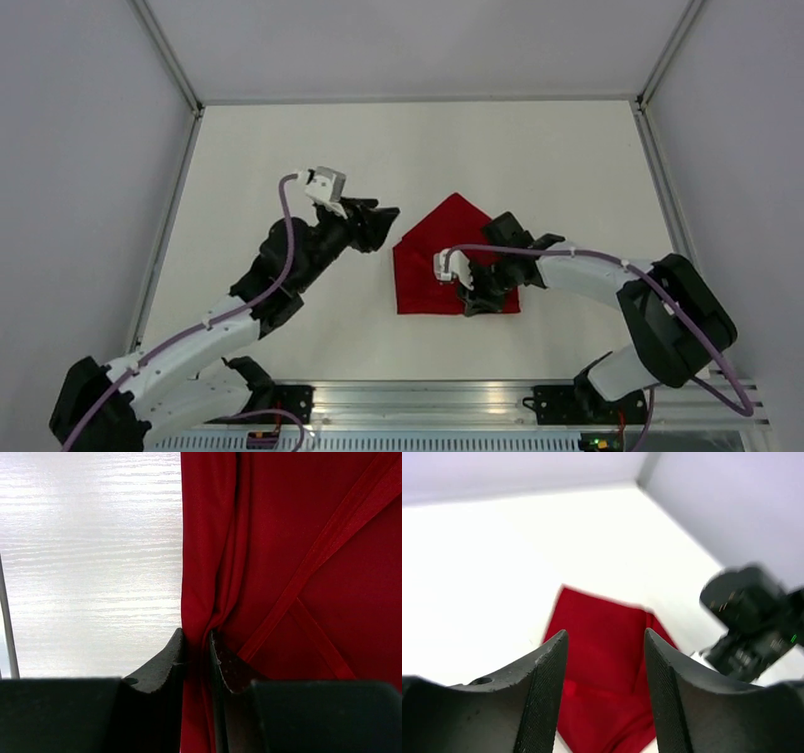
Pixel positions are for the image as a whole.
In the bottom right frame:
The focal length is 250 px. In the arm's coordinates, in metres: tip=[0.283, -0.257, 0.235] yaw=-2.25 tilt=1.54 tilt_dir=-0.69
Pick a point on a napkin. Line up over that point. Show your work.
Napkin: pixel (603, 652)
Spot straight below the gripper: (553, 720)
Error right in the picture ≈ 0.068 m
Error up in the picture ≈ 0.107 m
Picture right, in the arm's axes = (cos(yaw), sin(yaw)) = (cos(-2.25), sin(-2.25)) = (-0.628, -0.778)
Picture up, in the arm's axes = (-sin(yaw), cos(yaw)) = (0.778, -0.628)
Move = error right × picture right + error up × picture up = 0.068 × (-0.628, -0.778) + 0.107 × (0.778, -0.628) = (0.041, -0.120) m
Goal = tip + move = (0.283, -0.257) + (0.041, -0.120) = (0.324, -0.377) m
Length of the move = √(0.041² + (-0.120)²) = 0.127 m
Lined up already (within 0.02 m)? 0.127 ≥ 0.02, so no
